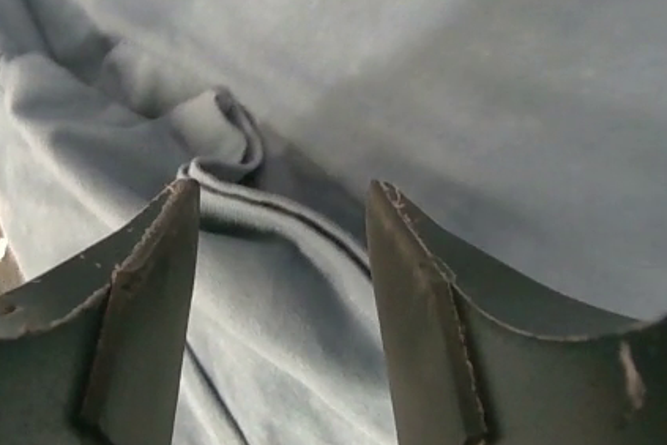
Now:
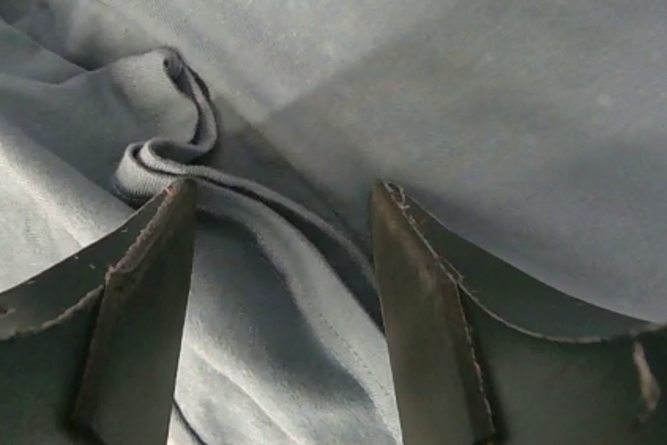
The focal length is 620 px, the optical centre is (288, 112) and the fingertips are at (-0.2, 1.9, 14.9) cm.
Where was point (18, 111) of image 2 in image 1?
[92, 150]
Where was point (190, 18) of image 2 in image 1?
[235, 59]
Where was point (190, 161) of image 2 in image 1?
[241, 182]
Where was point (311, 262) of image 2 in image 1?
[345, 265]
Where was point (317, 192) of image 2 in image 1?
[352, 198]
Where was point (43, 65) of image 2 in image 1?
[113, 116]
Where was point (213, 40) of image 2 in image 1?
[257, 75]
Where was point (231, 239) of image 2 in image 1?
[275, 247]
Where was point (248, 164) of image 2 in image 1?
[289, 180]
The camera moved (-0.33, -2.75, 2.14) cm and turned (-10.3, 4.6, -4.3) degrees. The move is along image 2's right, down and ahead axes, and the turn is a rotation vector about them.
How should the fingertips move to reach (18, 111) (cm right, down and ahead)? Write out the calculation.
In image 1: (92, 150)
Lens distortion: small
With the camera's turn undone = (92, 150) rotated by (10.3, -4.6, 4.3) degrees = (36, 20)
Parallax in y = 20 - 111 = -91 px
Pixels from centre = 20 - 112 = -92 px
Depth = (focal length × move down - pixels from centre × move ahead) / parallax = (620 × (-2.75) - (-92) × 2.14) / (-91) = (-1705 - (-196.88)) / (-91) = -1508.12 / (-91) = 16.6 cm
Right of the camera = (x - centre x) × depth / focal length = (18 - 288) × 16.6 / 620 = -7.2 cm
Down from the camera = (y - centre y) × depth / focal length = (111 - 112) × 16.6 / 620 = 0.0 cm
From the fingertips = (right, down, depth) - fingertips = (-7.2, 0.0, 16.6) - (-0.2, 1.9, 14.9) = (-7.0, -1.9, 1.7) cm
Would closing now pinch that exact spot? no
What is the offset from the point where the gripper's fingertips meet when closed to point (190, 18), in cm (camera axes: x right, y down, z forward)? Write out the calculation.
In image 1: (235, 59)
Lens distortion: small
With the camera's turn undone = (235, 59) rotated by (10.3, -4.6, 4.3) degrees = (190, -63)
Parallax in y = -63 - 18 = -81 px
Pixels from centre = -63 - 112 = -175 px
Depth = (focal length × move down - pixels from centre × move ahead) / parallax = (620 × (-2.75) - (-175) × 2.14) / (-81) = (-1705 - (-374.5)) / (-81) = -1330.5 / (-81) = 16.4 cm
Right of the camera = (x - centre x) × depth / focal length = (190 - 288) × 16.4 / 620 = -2.6 cm
Down from the camera = (y - centre y) × depth / focal length = (18 - 112) × 16.4 / 620 = -2.5 cm
From the fingertips = (right, down, depth) - fingertips = (-2.6, -2.5, 16.4) - (-0.2, 1.9, 14.9) = (-2.4, -4.4, 1.5) cm
Would closing now pinch that exact spot? no
